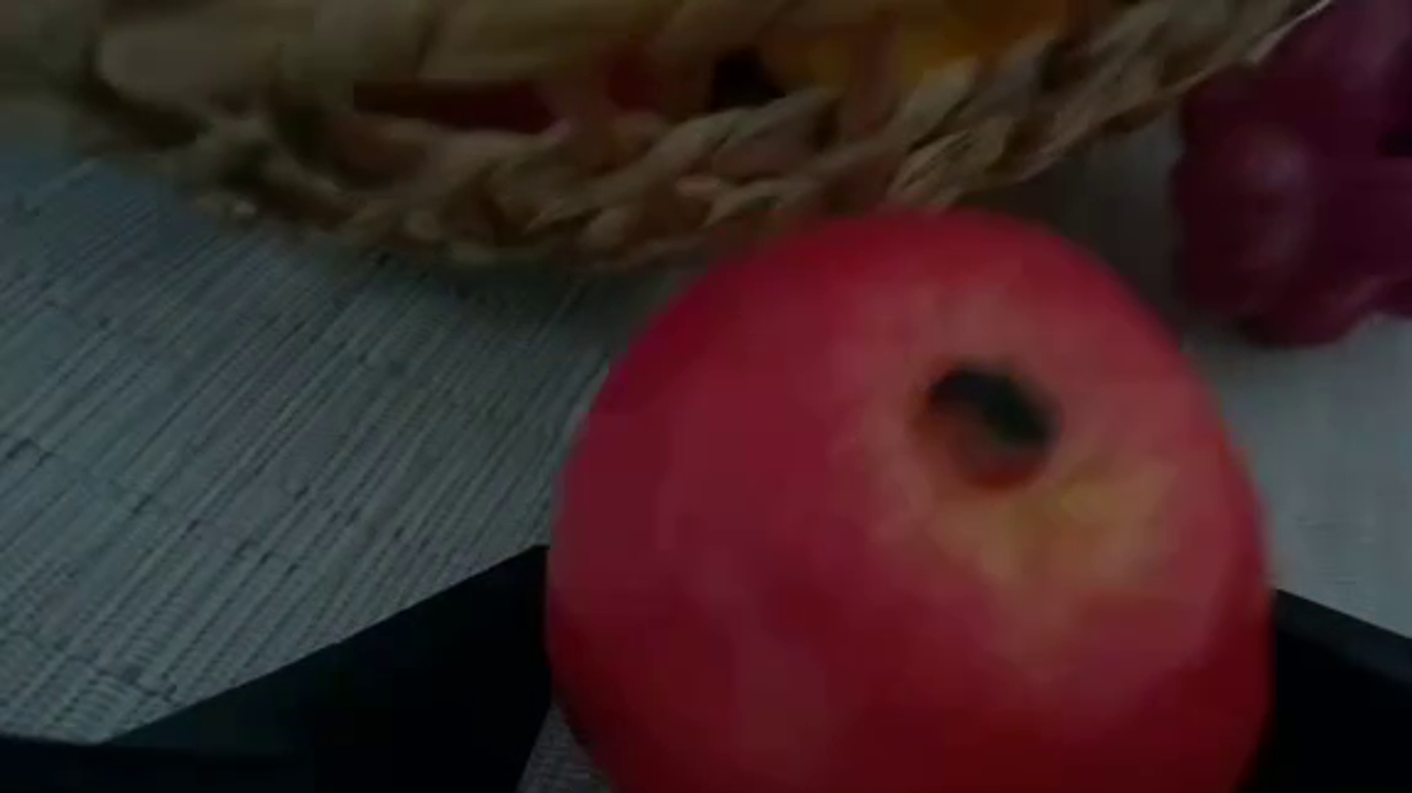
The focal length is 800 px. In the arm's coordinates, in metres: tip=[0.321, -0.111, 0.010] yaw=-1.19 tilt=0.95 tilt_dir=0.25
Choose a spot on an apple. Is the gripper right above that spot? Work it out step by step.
Apple: at (909, 553)
Where the gripper would land: (865, 588)
Error right in the picture ≈ -0.009 m (measured in the arm's xy plane; from this camera angle, the point appears right of the landing spot)
Error up in the picture ≈ -0.017 m (measured in the arm's xy plane; from this camera angle, the point appears above the landing spot)
Picture right, in the arm's axes = (cos(yaw), sin(yaw)) = (cos(-1.19), sin(-1.19)) = (0.372, -0.928)
Picture up, in the arm's axes = (-sin(yaw), cos(yaw)) = (0.928, 0.372)
Move = error right × picture right + error up × picture up = -0.009 × (0.372, -0.928) + (-0.017) × (0.928, 0.372) = (-0.019, 0.002) m
Goal = tip + move = (0.321, -0.111) + (-0.019, 0.002) = (0.302, -0.109) m
Distance to move = √((-0.019)² + 0.002²) = 0.019 m
Lined up (within 0.02 m)? 0.019 < 0.02, so yes
